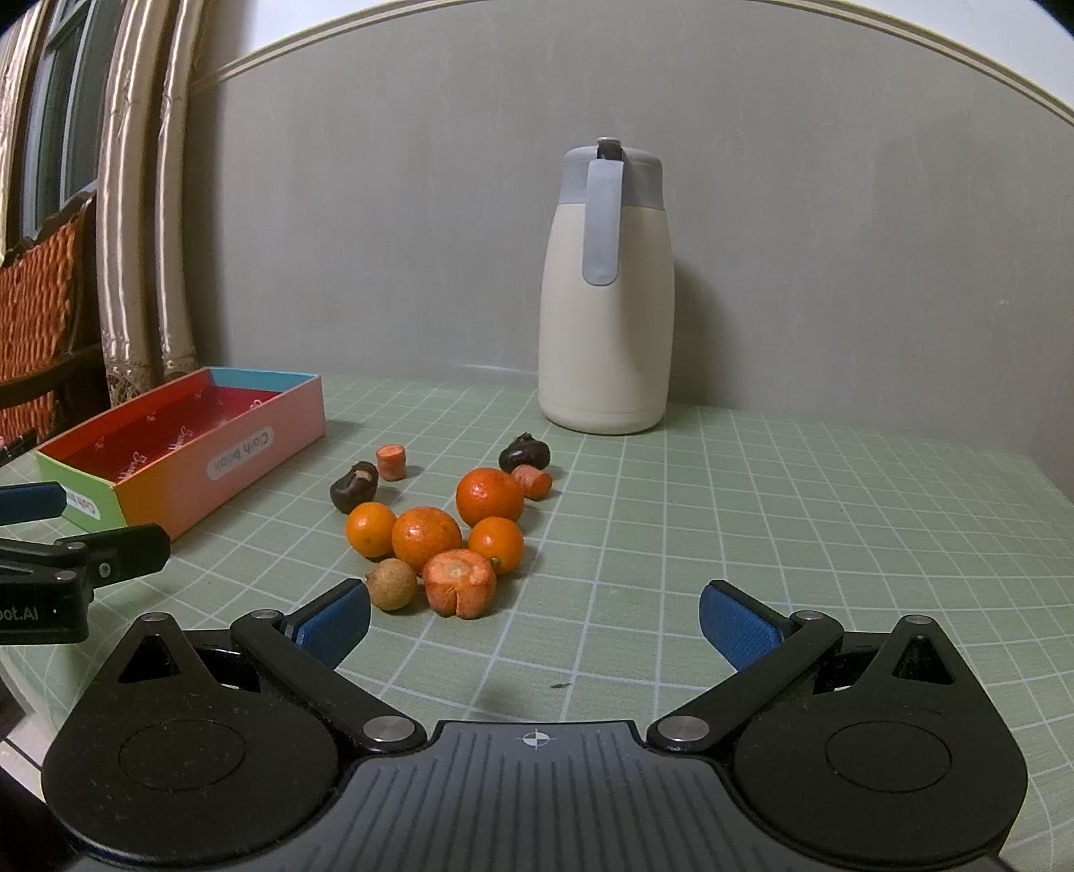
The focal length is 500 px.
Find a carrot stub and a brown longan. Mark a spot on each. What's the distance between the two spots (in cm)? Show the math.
Carrot stub: pixel (460, 582), depth ≈ 23.5 cm
Brown longan: pixel (391, 584), depth ≈ 23.2 cm
Offset across the image ≈ 3.4 cm
Depth offset = 23.5 - 23.2 = 0.3 cm
Distance = √(offset across the image² + depth offset²) = √(3.4² + 0.3²) = 3.4 cm
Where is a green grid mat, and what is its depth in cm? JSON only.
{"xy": [739, 537], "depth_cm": 30.8}
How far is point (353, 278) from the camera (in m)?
0.633
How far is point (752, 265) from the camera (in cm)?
49.4
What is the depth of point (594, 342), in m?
0.423
